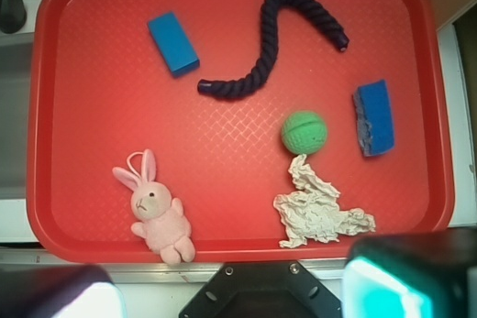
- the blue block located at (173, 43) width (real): 0.029 metres.
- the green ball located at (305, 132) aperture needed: 0.041 metres.
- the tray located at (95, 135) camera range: 0.286 metres.
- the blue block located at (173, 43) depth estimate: 0.285 metres.
